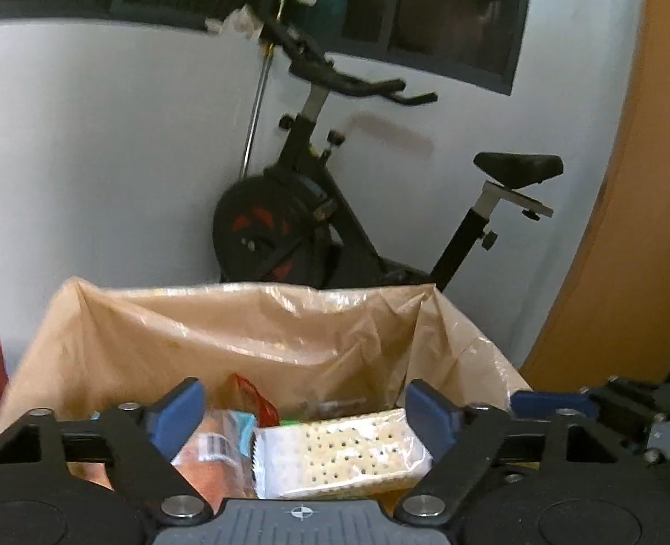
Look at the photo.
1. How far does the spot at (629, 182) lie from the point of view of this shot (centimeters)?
57.6 centimeters
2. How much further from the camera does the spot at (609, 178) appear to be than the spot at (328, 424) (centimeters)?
37.2 centimeters
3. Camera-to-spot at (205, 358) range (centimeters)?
28.5 centimeters
